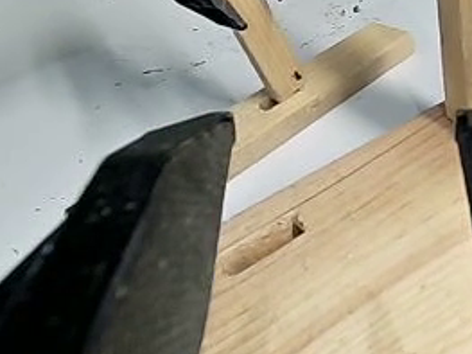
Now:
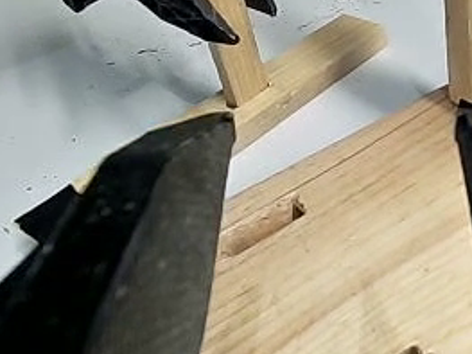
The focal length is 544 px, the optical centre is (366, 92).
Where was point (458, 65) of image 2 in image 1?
[454, 83]
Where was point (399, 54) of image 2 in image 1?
[401, 73]
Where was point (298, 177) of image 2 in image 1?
[298, 195]
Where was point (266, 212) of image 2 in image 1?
[267, 231]
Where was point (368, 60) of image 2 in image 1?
[368, 77]
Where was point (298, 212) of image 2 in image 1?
[298, 231]
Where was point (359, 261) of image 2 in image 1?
[357, 278]
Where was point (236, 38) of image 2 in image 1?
moved
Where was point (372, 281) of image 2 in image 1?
[369, 298]
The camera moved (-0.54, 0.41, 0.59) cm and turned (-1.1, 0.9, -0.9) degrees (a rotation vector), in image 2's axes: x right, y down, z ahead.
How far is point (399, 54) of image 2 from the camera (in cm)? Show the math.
In image 1: (401, 73)
Lens distortion: small
With the camera's turn undone = (401, 73) rotated by (1.1, -0.9, 0.9) degrees = (393, 63)
Disparity in y = 63 - 54 = 9 px, too small to triangulate
Depth: about 35.7 cm
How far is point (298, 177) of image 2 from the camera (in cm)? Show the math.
In image 1: (298, 195)
Lens distortion: small
With the camera's turn undone = (298, 195) rotated by (1.1, -0.9, 0.9) degrees = (288, 183)
Disparity in x = 288 - 298 = -10 px
Pixels from centre = 288 - 366 = -78 px
Depth = (focal length * move right - pixels from centre * move ahead) / disparity = (544 * (-0.54) - (-78) * 0.59) / (-10) = (-293.76 - (-46.02)) / (-10) = -247.74 / (-10) = 24.8 cm
